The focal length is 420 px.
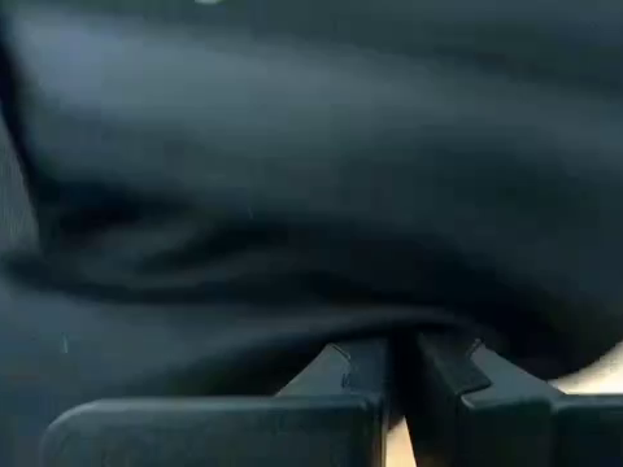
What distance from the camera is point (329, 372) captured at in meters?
0.064

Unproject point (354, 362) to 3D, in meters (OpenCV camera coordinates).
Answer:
(0.007, 0.021, 0.067)

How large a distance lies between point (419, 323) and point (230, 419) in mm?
53

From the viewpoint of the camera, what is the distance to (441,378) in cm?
6.3

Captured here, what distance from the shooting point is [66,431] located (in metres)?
0.038

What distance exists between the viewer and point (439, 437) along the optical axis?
2.59 inches

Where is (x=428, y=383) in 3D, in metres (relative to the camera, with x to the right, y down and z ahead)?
(0.020, 0.026, 0.070)

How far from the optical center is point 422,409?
75 mm

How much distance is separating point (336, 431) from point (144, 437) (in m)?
0.016

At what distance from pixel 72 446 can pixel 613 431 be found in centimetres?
4.7

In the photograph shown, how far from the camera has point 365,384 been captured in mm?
60

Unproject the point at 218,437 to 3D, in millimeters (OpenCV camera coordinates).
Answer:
(-8, 17, 36)

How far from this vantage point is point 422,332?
77mm

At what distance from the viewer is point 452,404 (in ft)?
0.192

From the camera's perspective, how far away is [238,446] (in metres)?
0.037
